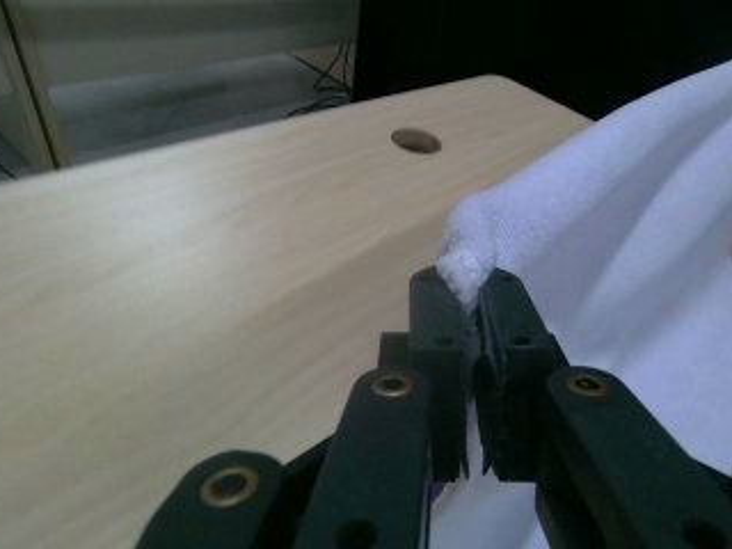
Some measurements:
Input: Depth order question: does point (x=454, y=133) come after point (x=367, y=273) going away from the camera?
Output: Yes
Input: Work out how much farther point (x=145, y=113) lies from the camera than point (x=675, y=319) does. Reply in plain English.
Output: The depth of point (x=145, y=113) minus the depth of point (x=675, y=319) comes out to 56.7 in.
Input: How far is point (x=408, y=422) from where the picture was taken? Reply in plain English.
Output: In this image, the depth of point (x=408, y=422) is roughly 2.5 in.
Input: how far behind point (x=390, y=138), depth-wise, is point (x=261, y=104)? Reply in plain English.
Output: Along the depth axis, point (x=261, y=104) lies beyond point (x=390, y=138) by 57.5 in.
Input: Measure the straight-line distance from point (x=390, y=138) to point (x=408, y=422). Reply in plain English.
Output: distance from point (x=390, y=138) to point (x=408, y=422) is roughly 17.1 in
